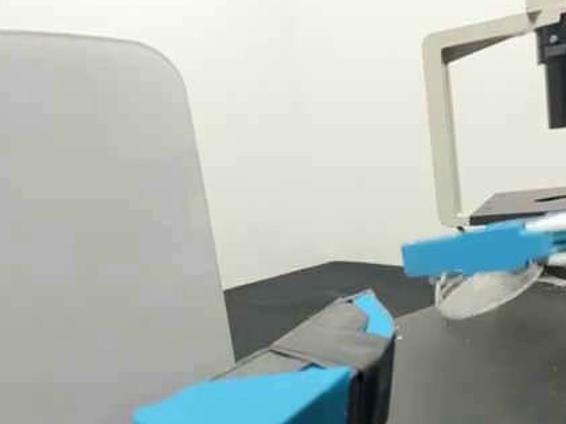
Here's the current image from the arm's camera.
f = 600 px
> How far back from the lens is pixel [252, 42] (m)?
1.176 meters
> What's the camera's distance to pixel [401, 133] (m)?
1.058 meters
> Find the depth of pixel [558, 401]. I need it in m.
0.256 meters
